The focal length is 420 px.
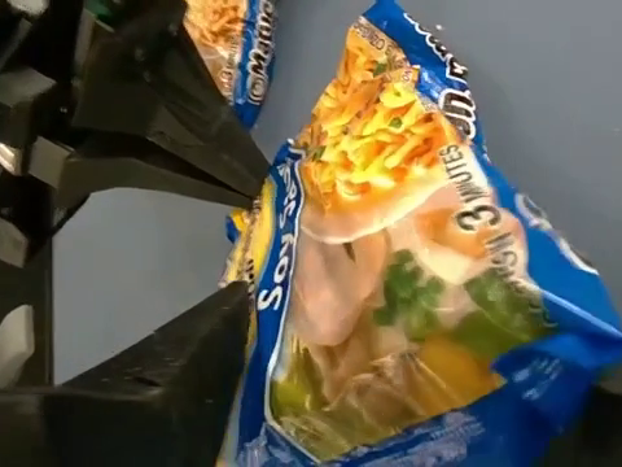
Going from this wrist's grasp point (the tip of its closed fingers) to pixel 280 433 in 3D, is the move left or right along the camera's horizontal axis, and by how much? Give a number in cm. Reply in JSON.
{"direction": "left", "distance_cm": 1.9}

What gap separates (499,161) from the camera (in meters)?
0.122

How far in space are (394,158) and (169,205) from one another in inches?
7.39

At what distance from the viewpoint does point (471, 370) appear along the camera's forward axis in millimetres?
66

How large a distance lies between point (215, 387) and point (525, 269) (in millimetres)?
58

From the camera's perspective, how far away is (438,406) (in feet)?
0.227

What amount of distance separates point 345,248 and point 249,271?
0.044 m

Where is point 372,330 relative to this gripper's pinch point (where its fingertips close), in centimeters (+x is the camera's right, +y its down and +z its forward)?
(-0.2, -0.1, -3.2)

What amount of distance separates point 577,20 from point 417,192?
8.2 centimetres

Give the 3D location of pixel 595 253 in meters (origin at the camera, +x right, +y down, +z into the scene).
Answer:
(0.070, 0.005, 0.102)

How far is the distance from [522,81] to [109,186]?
0.143 m

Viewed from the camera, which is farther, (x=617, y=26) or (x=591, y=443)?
(x=617, y=26)

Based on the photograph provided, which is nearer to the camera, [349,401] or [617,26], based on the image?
[349,401]

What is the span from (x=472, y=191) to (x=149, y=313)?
21.0 centimetres

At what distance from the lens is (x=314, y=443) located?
0.085 meters

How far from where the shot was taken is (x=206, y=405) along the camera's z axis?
76 mm

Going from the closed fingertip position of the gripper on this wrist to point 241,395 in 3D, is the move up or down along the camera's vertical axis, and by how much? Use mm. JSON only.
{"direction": "down", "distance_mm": 19}

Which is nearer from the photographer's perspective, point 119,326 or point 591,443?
point 591,443

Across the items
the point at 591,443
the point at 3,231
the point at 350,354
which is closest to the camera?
the point at 591,443

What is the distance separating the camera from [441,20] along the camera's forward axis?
0.145m

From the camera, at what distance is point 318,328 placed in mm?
87

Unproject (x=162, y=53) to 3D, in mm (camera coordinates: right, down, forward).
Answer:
(-48, -58, 138)

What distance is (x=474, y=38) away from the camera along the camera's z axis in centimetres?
13.5

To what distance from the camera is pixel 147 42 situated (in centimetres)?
13.0

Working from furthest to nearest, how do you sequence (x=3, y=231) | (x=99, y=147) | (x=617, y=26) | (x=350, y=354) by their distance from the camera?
(x=3, y=231) > (x=99, y=147) > (x=617, y=26) > (x=350, y=354)

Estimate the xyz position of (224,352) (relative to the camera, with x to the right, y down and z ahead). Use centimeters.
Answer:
(-1.7, 2.4, 8.5)

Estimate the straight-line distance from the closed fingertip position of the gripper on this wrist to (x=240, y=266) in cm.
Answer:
4.4
